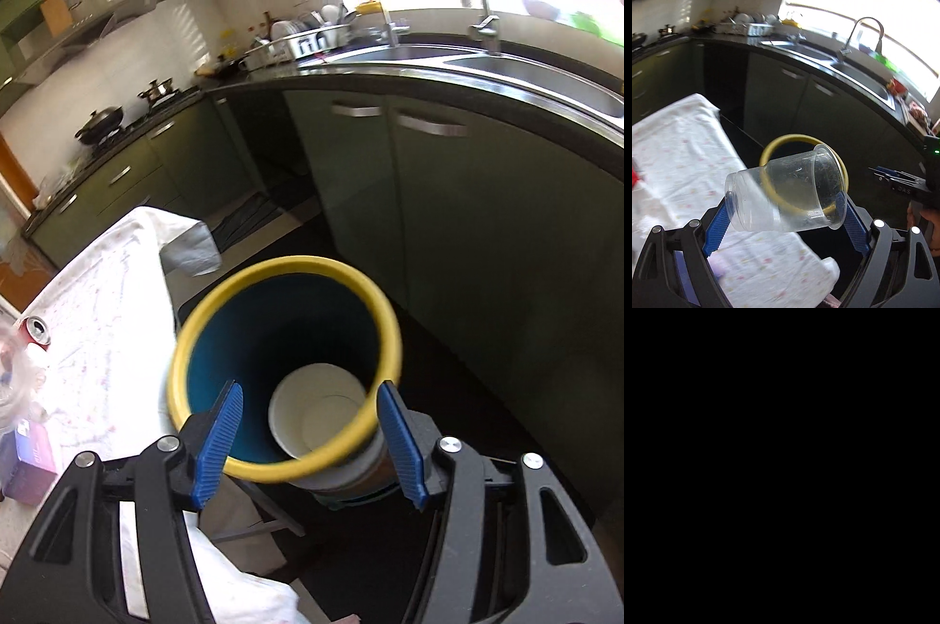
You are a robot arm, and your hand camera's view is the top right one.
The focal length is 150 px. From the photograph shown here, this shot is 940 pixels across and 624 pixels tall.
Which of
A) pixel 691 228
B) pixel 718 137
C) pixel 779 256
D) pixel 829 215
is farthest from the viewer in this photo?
pixel 718 137

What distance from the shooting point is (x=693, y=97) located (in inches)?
12.88

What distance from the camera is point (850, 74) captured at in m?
0.772

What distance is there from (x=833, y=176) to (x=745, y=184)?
0.059m

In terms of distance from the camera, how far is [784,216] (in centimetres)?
8.9

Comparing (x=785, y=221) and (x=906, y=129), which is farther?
(x=906, y=129)

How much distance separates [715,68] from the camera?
0.909 m

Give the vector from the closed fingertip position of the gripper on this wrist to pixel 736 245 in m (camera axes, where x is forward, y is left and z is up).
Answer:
(0.052, 0.074, -0.102)

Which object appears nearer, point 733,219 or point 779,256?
point 733,219

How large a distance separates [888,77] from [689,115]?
1157 millimetres

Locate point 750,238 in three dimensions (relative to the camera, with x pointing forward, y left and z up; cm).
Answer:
(19.5, 5.6, -13.1)

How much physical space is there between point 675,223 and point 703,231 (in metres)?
0.188

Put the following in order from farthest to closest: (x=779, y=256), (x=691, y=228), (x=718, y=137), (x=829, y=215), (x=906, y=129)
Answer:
(x=906, y=129), (x=718, y=137), (x=779, y=256), (x=829, y=215), (x=691, y=228)

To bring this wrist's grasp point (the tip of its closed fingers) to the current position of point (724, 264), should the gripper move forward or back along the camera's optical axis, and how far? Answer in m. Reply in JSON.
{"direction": "forward", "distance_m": 0.027}

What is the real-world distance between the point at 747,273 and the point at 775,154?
296 mm

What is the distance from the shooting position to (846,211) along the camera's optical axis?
83 mm

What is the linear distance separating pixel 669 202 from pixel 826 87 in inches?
25.79

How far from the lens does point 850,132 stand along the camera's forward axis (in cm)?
62.5

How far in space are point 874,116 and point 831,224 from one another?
0.574 m

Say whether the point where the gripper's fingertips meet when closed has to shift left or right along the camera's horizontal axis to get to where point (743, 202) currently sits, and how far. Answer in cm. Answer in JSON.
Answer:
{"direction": "left", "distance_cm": 2.7}

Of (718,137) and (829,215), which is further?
(718,137)

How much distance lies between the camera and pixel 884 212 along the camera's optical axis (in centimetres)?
73.5

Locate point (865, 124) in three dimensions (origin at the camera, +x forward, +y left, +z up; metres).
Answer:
(0.554, -0.341, 0.127)

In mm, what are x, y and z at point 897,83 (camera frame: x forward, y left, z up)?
(642, -708, 449)

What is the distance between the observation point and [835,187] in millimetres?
86

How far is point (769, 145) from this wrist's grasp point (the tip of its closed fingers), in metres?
0.253

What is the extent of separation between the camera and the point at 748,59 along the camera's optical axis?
699 millimetres
